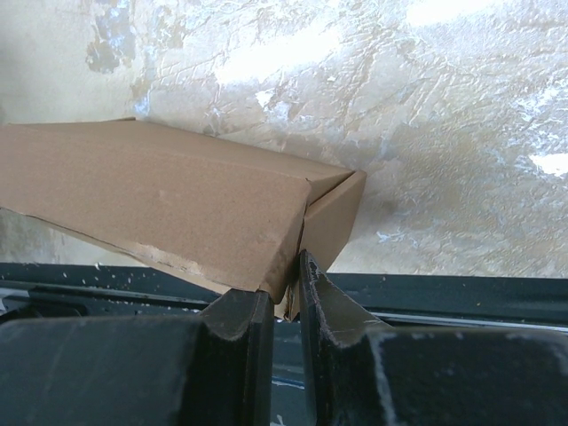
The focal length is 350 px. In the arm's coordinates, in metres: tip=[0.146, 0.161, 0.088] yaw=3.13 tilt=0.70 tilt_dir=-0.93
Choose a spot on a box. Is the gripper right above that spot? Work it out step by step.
Box: at (217, 213)
Going straight down, the gripper lands at: (350, 206)
Error right in the picture: about -0.016 m
Error up in the picture: about 0.026 m
Picture right, in the arm's axes = (cos(yaw), sin(yaw)) = (cos(3.13), sin(3.13)) = (-1.000, 0.012)
Picture up, in the arm's axes = (-sin(yaw), cos(yaw)) = (-0.012, -1.000)
Move = error right * picture right + error up * picture up = -0.016 * (-1.000, 0.012) + 0.026 * (-0.012, -1.000) = (0.016, -0.026) m
Goal = tip + move = (0.146, 0.161) + (0.016, -0.026) = (0.162, 0.135) m
Distance to move = sqrt(0.016^2 + (-0.026)^2) = 0.031 m
Lined up (within 0.02 m)? 0.031 >= 0.02, so no
